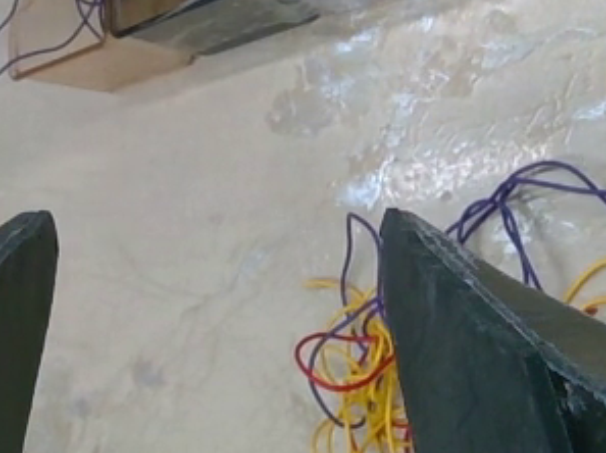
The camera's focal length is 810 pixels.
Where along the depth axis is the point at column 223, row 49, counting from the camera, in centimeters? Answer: Its depth is about 40.7cm.
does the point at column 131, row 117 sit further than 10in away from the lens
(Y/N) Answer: Y
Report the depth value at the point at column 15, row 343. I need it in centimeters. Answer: It's roughly 12.3cm from the lens.
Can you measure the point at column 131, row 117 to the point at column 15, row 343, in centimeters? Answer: I get 33.8cm.
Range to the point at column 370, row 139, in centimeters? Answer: Its depth is about 35.8cm.
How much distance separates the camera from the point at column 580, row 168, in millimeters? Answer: Around 306mm.
